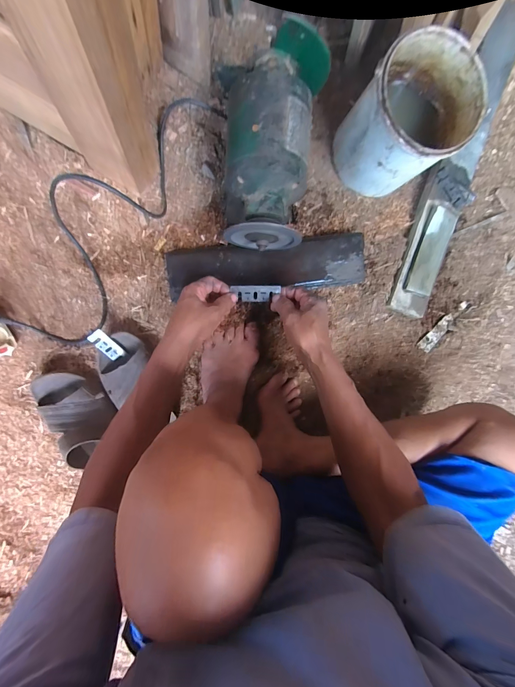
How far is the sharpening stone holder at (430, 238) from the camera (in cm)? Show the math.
Opposite edges: (459, 166), (398, 312)
Actual span ≈ 33.2 cm
Apparent span = sqrt((459 - 398)^2 + (312 - 166)^2) = 158 px
Focal length ≈ 310 px
Distance from the camera = focal length * actual span / apparent span = 310 * 33.2 / 158 = 65.1 cm
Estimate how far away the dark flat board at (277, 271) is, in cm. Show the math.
Opposite edges: (167, 280), (364, 260)
Actual span ≈ 38.7 cm
Apparent span = sqrt((364 - 167)^2 + (280 - 260)^2) = 198 px
Distance from the camera = focal length * actual span / apparent span = 310 * 38.7 / 198 = 60.6 cm
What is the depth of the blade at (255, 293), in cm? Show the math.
Opposite edges: (230, 291), (281, 291)
Actual span ≈ 8.4 cm
Apparent span = 281 - 230 = 51 px
Distance from the camera = focal length * actual span / apparent span = 310 * 8.4 / 51 = 51.1 cm
